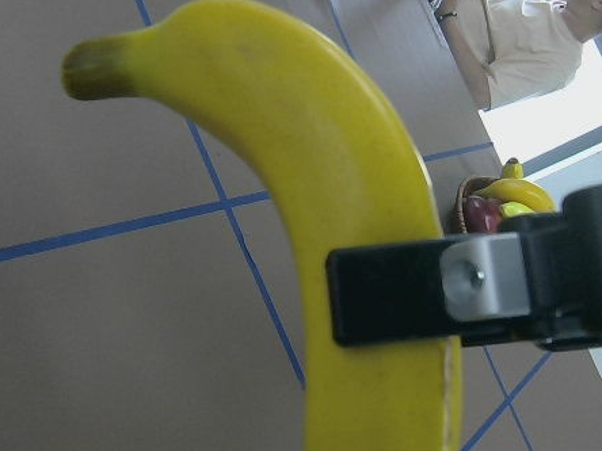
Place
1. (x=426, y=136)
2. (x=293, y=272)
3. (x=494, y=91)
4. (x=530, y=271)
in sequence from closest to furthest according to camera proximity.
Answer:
(x=530, y=271) → (x=293, y=272) → (x=426, y=136) → (x=494, y=91)

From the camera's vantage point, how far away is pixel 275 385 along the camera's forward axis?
2.031 feet

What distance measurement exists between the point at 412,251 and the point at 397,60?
1.02 metres

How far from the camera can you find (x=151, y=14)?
0.70 m

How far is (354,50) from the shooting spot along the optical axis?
3.294 feet

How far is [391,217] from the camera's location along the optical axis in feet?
0.47

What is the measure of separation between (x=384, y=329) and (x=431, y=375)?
17 mm

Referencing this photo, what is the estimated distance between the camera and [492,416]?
894mm

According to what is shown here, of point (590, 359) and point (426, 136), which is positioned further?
point (590, 359)

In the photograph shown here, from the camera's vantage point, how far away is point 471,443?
83.0 centimetres

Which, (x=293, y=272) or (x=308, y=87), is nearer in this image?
(x=308, y=87)

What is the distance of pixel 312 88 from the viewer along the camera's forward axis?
5.89 inches

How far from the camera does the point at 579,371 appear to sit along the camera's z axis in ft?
3.82

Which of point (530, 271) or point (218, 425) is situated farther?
point (218, 425)

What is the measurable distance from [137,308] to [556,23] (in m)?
1.70

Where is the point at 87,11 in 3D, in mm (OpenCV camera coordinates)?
(-211, -211, 631)

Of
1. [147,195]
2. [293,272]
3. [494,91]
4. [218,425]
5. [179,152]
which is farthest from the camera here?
[494,91]

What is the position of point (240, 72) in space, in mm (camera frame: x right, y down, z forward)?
(-14, -36, 152)

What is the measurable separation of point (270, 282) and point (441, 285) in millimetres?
550

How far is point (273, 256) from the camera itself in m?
0.69

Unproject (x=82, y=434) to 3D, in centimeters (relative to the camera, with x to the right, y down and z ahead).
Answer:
(-16.5, 15.7, 46.1)

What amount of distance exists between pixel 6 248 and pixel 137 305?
118mm

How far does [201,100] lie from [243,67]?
1.4 cm
